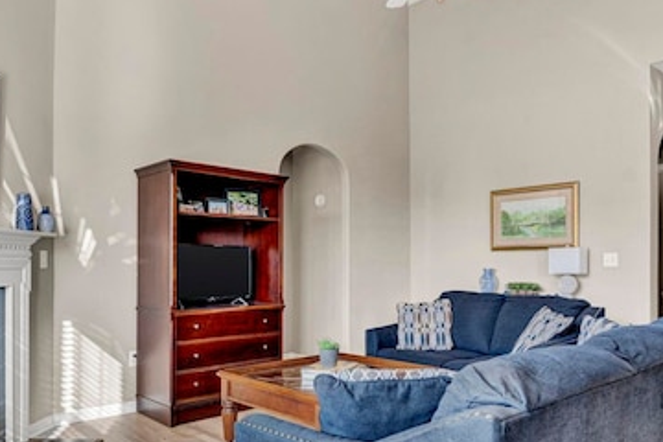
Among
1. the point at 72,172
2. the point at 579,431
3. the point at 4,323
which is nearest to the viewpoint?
the point at 579,431

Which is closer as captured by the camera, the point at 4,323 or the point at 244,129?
the point at 4,323

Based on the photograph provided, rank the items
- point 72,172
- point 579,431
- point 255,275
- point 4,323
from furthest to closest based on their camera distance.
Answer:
point 255,275 > point 72,172 > point 4,323 > point 579,431

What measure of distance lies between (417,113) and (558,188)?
6.36 ft

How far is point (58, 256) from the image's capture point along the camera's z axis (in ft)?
13.8

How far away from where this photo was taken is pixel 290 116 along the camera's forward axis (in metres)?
5.57

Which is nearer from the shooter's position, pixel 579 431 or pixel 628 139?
pixel 579 431

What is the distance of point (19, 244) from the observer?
3601 millimetres

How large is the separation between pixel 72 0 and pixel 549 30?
4.17 metres

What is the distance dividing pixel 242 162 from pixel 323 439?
3.81m

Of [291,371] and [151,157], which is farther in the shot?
[151,157]

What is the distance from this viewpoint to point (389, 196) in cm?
644

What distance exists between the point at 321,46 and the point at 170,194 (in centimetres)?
249

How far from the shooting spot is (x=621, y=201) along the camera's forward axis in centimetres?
500

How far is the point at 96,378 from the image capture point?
4.29 metres

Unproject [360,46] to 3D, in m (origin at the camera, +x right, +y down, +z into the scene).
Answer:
(0.31, -1.82, 6.21)

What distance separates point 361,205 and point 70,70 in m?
3.03

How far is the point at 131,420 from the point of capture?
13.7 ft

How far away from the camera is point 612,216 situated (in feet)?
16.6

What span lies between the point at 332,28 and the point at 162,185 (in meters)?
2.67

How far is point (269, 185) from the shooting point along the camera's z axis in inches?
200

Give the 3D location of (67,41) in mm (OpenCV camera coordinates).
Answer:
(-1915, -1292, 4327)

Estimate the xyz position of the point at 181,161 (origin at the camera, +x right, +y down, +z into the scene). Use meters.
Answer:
(-1.13, -0.44, 4.43)
